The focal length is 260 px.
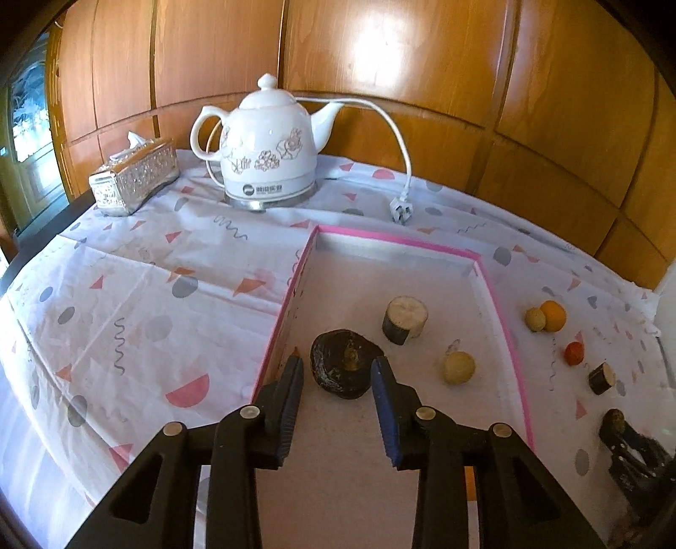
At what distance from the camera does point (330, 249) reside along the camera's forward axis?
27.5 cm

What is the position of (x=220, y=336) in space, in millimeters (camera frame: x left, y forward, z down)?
(94, 195, 35)

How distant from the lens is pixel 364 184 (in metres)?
0.415

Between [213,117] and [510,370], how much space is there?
0.653 meters

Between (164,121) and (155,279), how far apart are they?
0.523m

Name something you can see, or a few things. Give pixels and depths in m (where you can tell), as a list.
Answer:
- small yellow fruit (458,368): 0.170 m
- pink-rimmed tray (502,325): 0.193 m
- dark brown fruit (344,370): 0.156 m
- carrot (470,484)
- cut brown cylinder (405,319): 0.192 m
- silver tissue box (133,178): 0.315 m

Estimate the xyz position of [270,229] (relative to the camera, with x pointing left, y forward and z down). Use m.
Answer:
(0.076, 0.291, -0.074)

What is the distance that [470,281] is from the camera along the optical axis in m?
0.261

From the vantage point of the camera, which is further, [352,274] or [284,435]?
[352,274]

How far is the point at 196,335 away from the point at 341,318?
4.90 inches

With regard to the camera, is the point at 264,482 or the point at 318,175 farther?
the point at 318,175

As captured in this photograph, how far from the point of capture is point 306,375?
176 millimetres

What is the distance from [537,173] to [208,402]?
58.2 centimetres

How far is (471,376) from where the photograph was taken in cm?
17.2

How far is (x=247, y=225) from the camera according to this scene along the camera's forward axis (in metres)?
0.294

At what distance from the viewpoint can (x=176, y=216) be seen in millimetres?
324

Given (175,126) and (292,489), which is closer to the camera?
(292,489)

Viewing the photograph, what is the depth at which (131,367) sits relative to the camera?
0.527 feet
